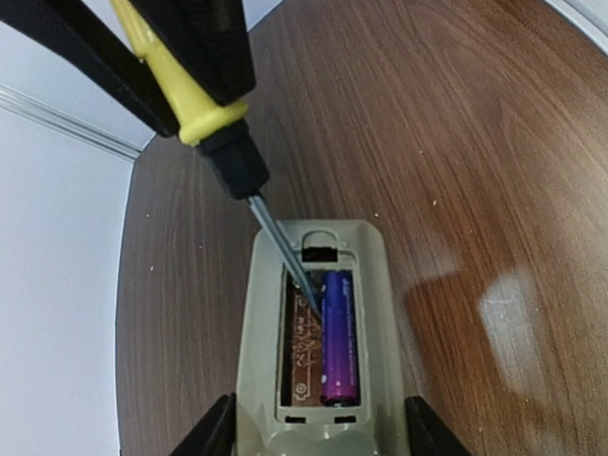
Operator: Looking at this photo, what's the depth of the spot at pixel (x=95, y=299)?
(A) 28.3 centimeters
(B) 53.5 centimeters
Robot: (B)
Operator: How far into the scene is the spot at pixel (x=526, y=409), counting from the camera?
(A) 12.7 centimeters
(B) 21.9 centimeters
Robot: (A)
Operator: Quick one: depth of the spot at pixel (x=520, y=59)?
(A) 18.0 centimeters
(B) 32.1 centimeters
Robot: (A)
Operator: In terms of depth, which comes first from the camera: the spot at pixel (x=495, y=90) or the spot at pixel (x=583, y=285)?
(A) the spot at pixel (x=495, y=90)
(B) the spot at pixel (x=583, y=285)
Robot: (B)
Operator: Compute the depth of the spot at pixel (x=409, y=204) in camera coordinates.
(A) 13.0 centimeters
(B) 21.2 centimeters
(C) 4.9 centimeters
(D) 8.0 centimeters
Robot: (B)
